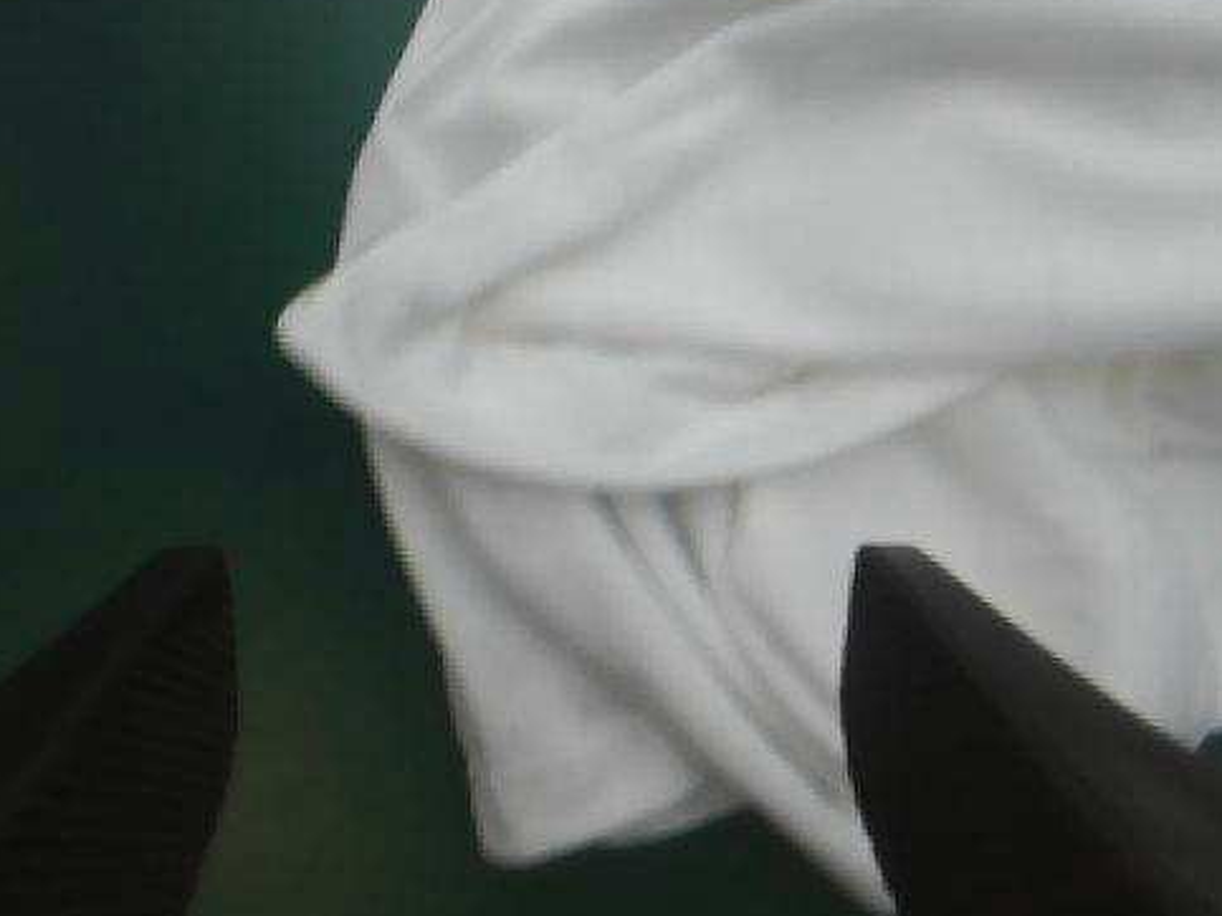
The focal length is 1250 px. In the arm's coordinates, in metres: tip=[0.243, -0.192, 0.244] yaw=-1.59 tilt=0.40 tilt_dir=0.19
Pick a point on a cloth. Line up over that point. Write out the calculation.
Cloth: pixel (858, 165)
Going straight down, the gripper lands at: (607, 469)
Error right in the picture ≈ 0.057 m
Error up in the picture ≈ 0.064 m
Picture right, in the arm's axes = (cos(yaw), sin(yaw)) = (cos(-1.59), sin(-1.59)) = (-0.019, -1.000)
Picture up, in the arm's axes = (-sin(yaw), cos(yaw)) = (1.000, -0.019)
Move = error right × picture right + error up × picture up = 0.057 × (-0.019, -1.000) + 0.064 × (1.000, -0.019) = (0.063, -0.058) m
Target = tip + move = (0.243, -0.192) + (0.063, -0.058) = (0.306, -0.250) m
Distance to move = √(0.063² + (-0.058)²) = 0.086 m
Lined up before moving (within 0.02 m)? 0.086 ≥ 0.02, so no
